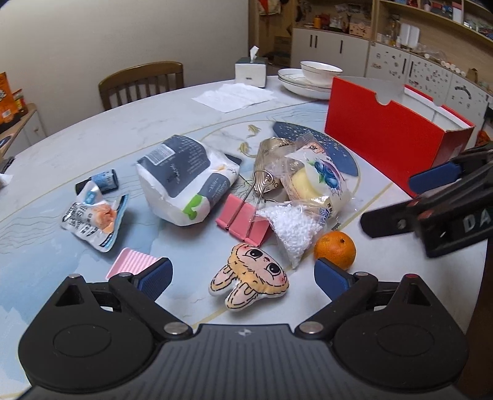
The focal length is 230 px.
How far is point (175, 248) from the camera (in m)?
0.206
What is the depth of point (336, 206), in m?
0.211
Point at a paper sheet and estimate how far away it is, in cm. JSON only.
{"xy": [234, 97], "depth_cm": 51.1}
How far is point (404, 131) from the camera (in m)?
0.241
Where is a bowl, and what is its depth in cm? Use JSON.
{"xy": [311, 78], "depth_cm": 50.5}
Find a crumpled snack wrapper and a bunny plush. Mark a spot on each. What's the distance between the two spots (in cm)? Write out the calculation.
Crumpled snack wrapper: pixel (92, 219), depth ≈ 21.0 cm
Bunny plush: pixel (251, 277), depth ≈ 15.5 cm
Gap in the image plane ≈ 17.3 cm
Depth gap = 21.0 - 15.5 = 5.5 cm
Straight-line distance = √(gap in the image plane² + depth gap²) = √(17.3² + 5.5²) = 18.2 cm
